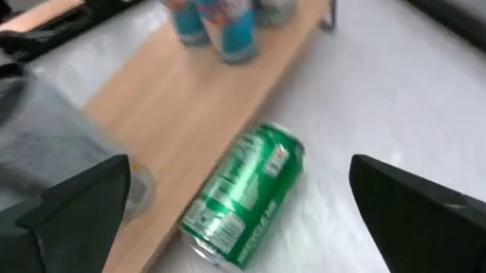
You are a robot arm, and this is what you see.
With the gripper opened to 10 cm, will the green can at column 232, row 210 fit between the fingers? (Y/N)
Y.
